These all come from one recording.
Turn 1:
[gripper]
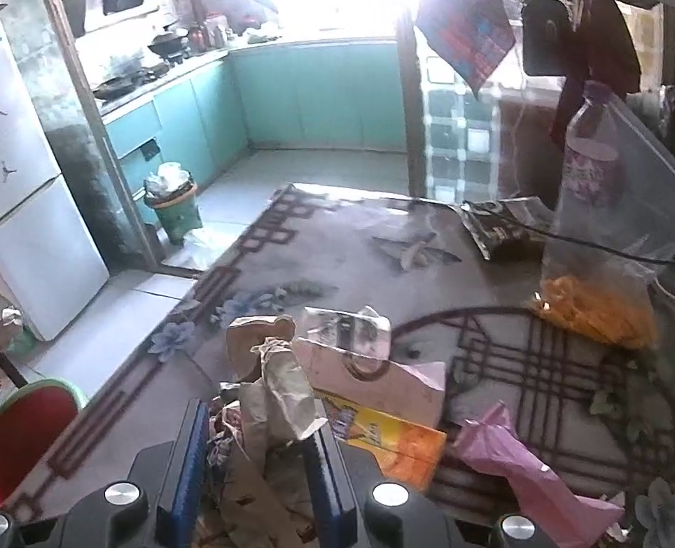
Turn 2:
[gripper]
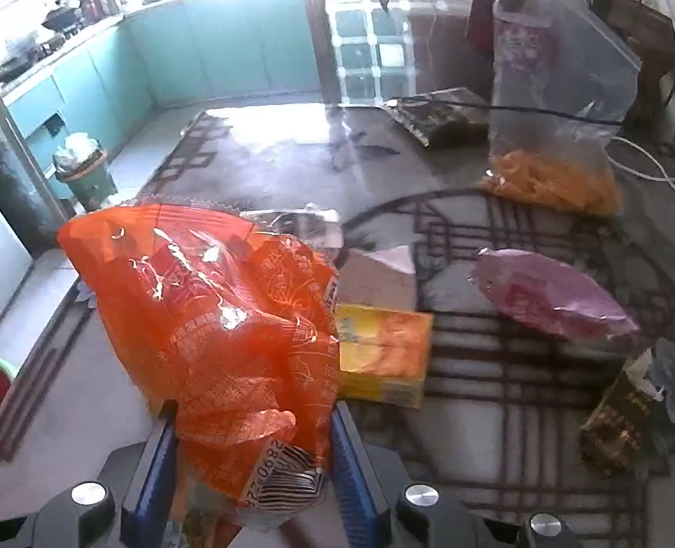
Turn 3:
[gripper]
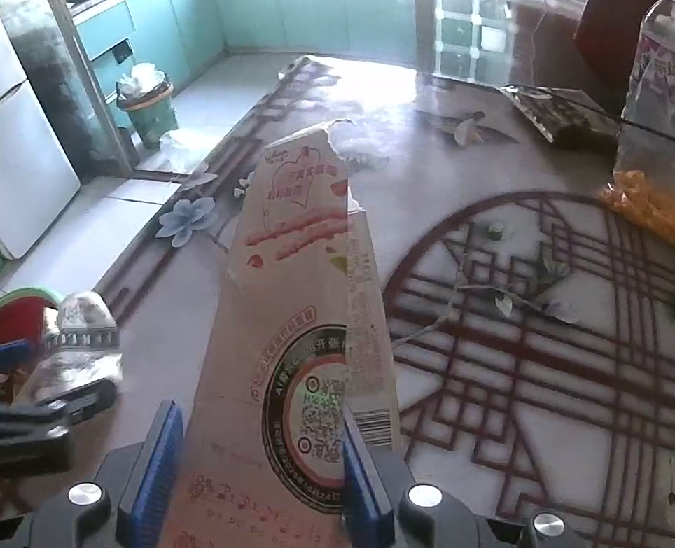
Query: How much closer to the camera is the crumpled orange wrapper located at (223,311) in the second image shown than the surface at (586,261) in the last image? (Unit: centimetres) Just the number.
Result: 23.4
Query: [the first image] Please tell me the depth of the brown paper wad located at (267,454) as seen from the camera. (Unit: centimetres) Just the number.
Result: 10.2
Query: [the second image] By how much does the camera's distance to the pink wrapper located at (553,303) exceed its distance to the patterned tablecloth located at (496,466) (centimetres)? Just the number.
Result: 4.3
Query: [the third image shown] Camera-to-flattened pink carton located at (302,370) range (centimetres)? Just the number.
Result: 10.5
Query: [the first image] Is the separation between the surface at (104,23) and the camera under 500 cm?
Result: yes
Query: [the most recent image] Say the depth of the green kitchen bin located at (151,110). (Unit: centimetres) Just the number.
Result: 169.5
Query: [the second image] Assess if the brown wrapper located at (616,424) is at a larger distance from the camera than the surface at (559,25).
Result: no
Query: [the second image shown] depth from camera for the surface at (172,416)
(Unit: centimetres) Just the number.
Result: 9.7
